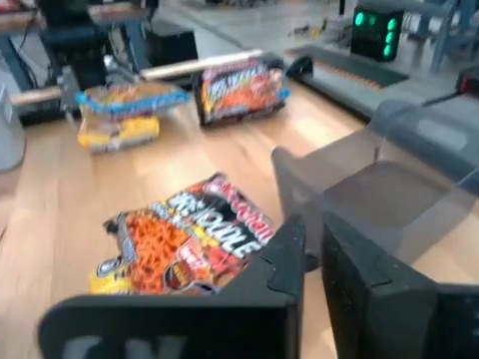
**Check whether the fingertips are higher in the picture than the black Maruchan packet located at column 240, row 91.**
No.

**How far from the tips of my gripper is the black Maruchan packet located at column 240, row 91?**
It measures 44.6 cm.

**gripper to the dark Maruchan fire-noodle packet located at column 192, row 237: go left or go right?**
Confirmed: left.

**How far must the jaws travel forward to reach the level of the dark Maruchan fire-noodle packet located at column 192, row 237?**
Roughly 10.4 cm ahead of the tips.

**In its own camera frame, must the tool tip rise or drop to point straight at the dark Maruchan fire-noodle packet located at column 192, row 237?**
Looks like down.

